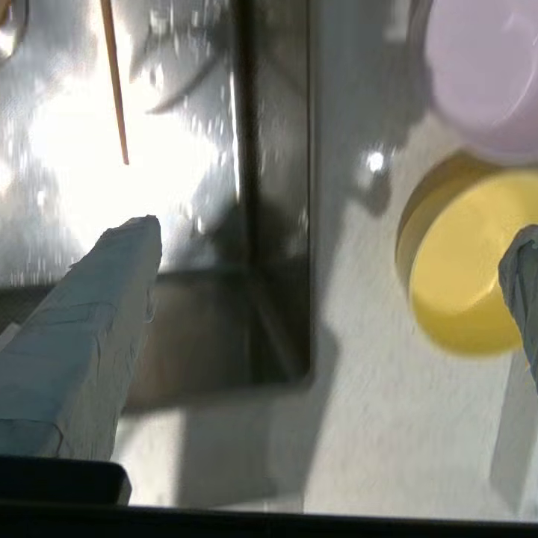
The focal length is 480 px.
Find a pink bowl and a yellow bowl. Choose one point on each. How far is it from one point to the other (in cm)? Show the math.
Pink bowl: pixel (517, 68), depth ~ 28.7 cm
Yellow bowl: pixel (473, 261), depth ~ 32.7 cm
Difference across the image ~ 11.7 cm
Depth difference = 32.7 - 28.7 = 4.0 cm
Total distance = sqrt(difference across the image**2 + depth difference**2) = sqrt(11.7**2 + 4.0**2) = 12.4 cm
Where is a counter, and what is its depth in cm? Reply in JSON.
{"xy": [375, 418], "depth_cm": 37.0}
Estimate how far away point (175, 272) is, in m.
0.510
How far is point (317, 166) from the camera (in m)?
0.291
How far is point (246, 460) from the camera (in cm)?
35.9
